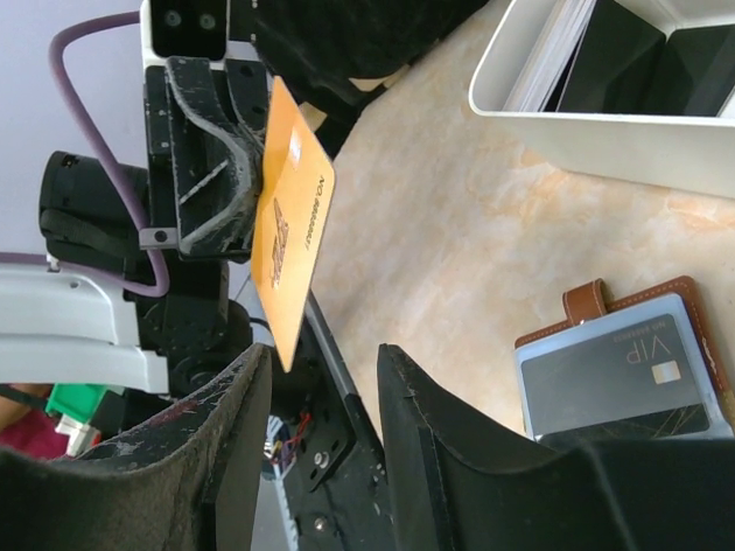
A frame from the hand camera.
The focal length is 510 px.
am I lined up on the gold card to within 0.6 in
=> no
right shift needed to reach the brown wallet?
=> yes
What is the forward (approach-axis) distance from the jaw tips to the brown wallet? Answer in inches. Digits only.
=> 3.3
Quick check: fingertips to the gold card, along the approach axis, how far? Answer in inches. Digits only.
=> 1.5
